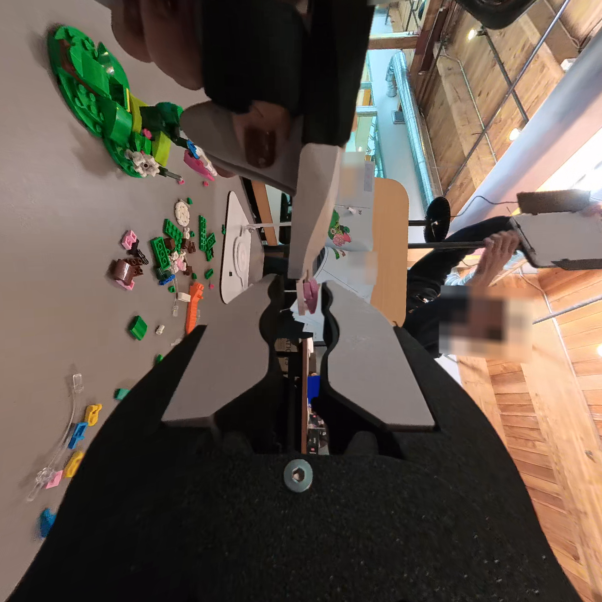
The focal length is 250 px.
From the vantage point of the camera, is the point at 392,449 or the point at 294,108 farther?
the point at 294,108

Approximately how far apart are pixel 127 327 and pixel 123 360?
0.093 feet

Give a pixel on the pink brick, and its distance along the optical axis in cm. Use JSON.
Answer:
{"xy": [308, 295], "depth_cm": 12.2}

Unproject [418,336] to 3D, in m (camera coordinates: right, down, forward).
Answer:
(0.372, 0.113, 0.803)

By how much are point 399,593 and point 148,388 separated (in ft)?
0.22

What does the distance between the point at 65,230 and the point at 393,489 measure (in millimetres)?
224

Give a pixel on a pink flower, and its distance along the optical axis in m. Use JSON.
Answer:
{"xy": [147, 134], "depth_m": 0.221}

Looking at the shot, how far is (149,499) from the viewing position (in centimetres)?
4.6

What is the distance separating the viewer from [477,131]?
149.58 inches

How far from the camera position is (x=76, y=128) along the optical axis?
0.17 metres

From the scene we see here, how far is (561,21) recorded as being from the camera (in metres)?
2.63

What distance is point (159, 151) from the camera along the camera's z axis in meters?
0.23

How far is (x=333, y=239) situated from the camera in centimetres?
50.9

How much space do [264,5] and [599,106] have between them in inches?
107.56

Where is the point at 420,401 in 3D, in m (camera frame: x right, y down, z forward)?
(0.032, 0.027, 0.068)

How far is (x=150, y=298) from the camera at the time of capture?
0.833ft

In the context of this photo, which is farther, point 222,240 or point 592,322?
point 592,322

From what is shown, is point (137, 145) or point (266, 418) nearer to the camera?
point (266, 418)

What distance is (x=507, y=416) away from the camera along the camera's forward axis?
332.9 cm
